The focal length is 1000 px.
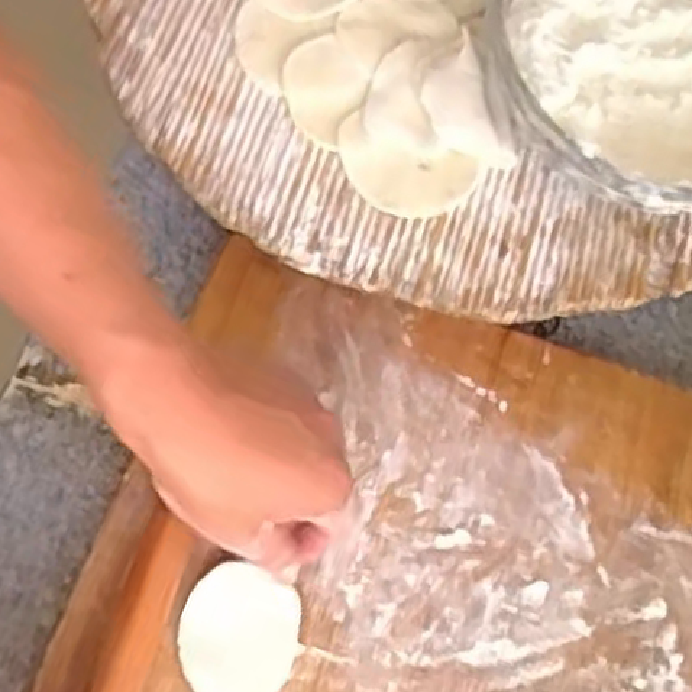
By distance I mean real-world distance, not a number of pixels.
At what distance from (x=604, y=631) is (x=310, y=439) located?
210mm

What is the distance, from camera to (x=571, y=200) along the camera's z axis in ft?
1.68

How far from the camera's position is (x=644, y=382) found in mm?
590

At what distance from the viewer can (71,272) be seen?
400mm

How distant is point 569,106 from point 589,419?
0.668ft

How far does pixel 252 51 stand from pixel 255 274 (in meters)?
0.13

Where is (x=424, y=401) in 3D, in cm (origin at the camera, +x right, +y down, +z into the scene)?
(4.5, 3.0, 57.5)

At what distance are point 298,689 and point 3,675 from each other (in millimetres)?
152

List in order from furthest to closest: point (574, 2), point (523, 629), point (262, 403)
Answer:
point (523, 629), point (574, 2), point (262, 403)

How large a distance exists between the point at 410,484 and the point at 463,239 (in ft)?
0.48

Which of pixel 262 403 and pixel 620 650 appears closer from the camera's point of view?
pixel 262 403

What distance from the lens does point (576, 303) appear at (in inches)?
19.44

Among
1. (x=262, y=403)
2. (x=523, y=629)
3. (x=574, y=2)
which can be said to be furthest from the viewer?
(x=523, y=629)

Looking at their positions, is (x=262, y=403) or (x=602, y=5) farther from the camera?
(x=602, y=5)

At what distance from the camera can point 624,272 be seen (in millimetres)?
503

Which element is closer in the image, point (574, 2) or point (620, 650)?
point (574, 2)

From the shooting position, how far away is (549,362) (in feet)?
1.93

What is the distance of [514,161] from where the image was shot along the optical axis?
0.51 m

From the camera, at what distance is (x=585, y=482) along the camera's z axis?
1.875ft

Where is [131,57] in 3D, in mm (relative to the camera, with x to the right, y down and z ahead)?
(-111, -150, 510)

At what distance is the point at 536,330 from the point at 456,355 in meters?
0.06

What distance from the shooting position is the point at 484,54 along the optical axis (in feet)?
1.68

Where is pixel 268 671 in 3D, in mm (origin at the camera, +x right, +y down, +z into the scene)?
(-38, 161, 525)
